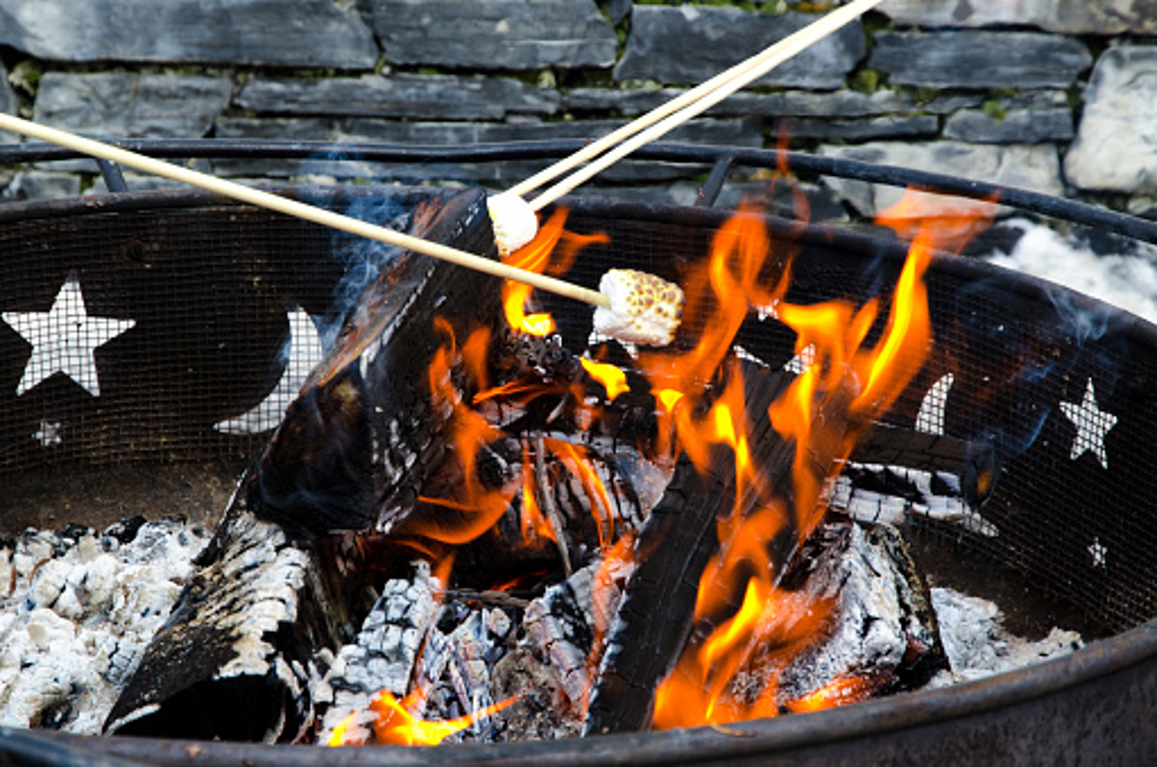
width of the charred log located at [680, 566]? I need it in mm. Maybe 74 millimetres.
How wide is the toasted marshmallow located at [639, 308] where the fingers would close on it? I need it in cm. 4.0 centimetres or so.
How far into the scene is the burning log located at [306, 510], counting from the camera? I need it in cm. Estimated at 96.1 centimetres.
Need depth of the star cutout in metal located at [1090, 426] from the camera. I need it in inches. Close to 42.3 inches.
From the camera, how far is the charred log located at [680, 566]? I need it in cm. Looks like 92.1 centimetres.
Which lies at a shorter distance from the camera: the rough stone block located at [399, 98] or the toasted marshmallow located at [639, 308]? I'd say the toasted marshmallow.
